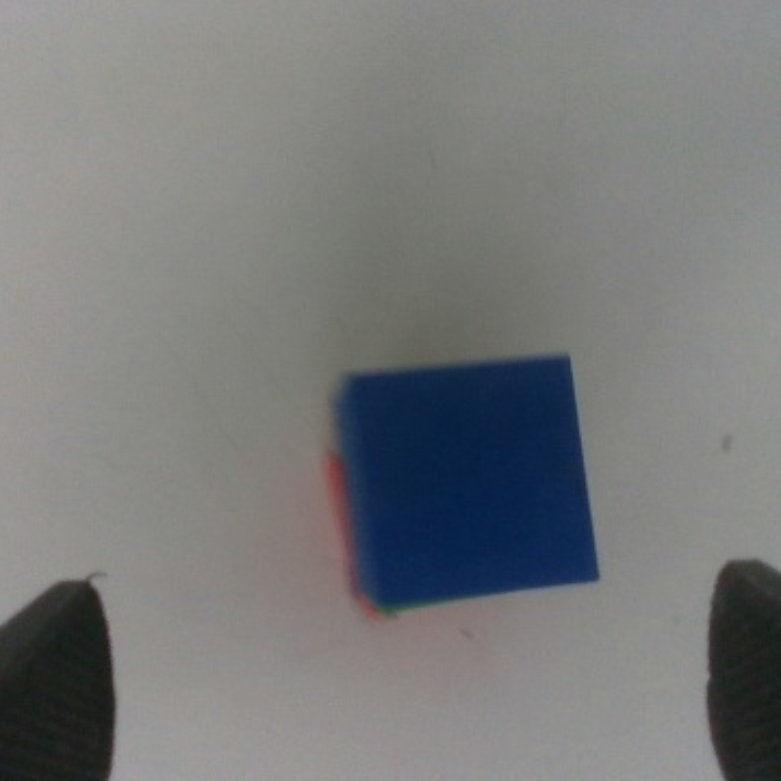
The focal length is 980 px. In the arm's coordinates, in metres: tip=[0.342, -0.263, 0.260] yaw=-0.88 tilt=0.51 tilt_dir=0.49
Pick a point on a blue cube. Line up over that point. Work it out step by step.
Blue cube: pixel (463, 478)
Where the gripper would land: (330, 555)
Gap right in the image: about 0.021 m
Gap up in the image: about 0.020 m
Image right, in the arm's axes = (cos(yaw), sin(yaw)) = (cos(-0.88), sin(-0.88)) = (0.637, -0.771)
Image up, in the arm's axes = (-sin(yaw), cos(yaw)) = (0.771, 0.637)
Move = gap right * image right + gap up * image up = 0.021 * (0.637, -0.771) + 0.020 * (0.771, 0.637) = (0.029, -0.003) m
Goal = tip + move = (0.342, -0.263) + (0.029, -0.003) = (0.371, -0.266) m
Length of the move = sqrt(0.029^2 + (-0.003)^2) = 0.029 m
Lined up before the move (within 0.02 m)? 0.029 >= 0.02, so no
